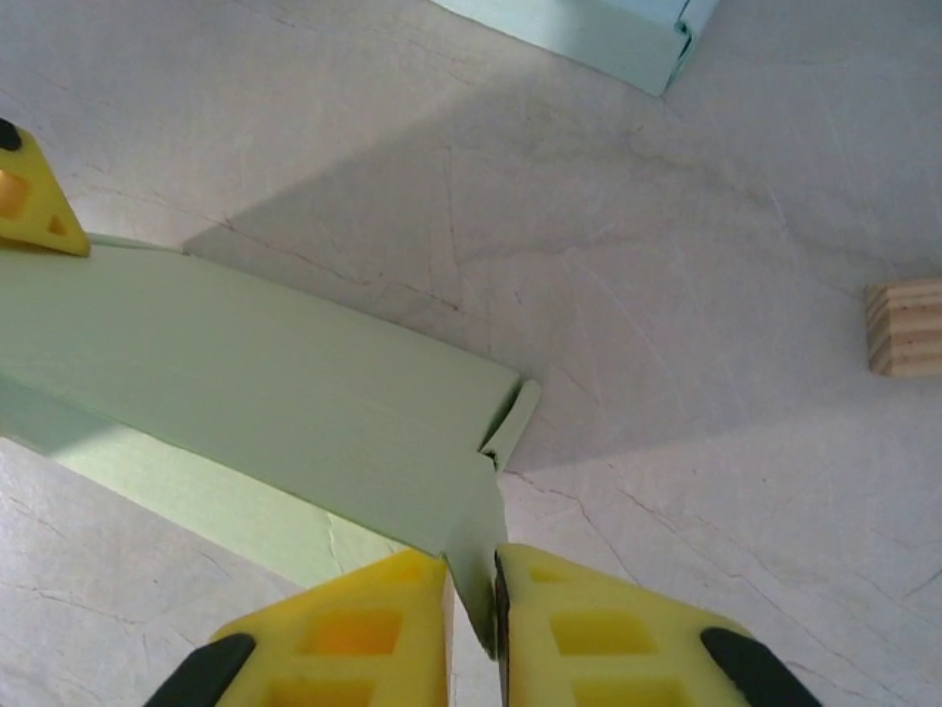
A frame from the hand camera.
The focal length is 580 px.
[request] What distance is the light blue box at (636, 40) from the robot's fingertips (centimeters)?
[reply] About 16 centimeters.
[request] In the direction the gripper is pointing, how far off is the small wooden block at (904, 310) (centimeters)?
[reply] About 9 centimeters.
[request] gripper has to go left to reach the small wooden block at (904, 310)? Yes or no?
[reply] No.
